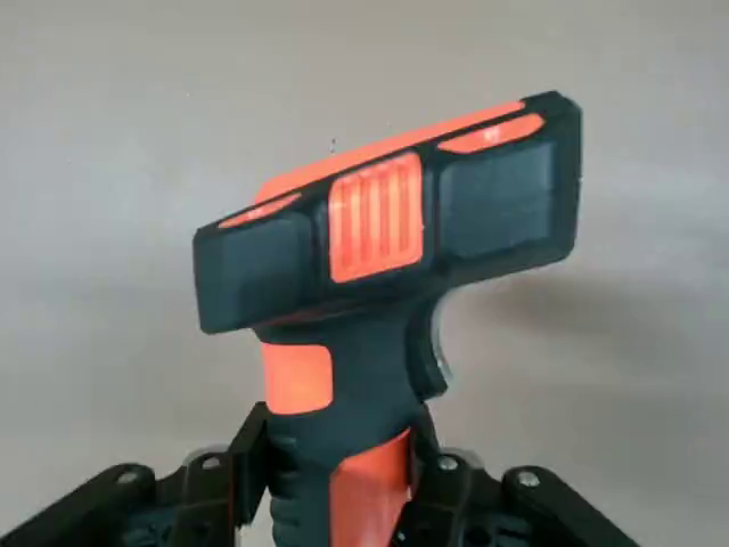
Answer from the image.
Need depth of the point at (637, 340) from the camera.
45.2 centimeters
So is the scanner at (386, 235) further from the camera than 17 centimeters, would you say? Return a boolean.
false
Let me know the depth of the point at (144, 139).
48.3 centimeters
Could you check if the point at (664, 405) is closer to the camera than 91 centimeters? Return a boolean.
true
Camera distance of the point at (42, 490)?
50.1 centimeters
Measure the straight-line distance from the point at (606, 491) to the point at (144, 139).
62.3 centimeters
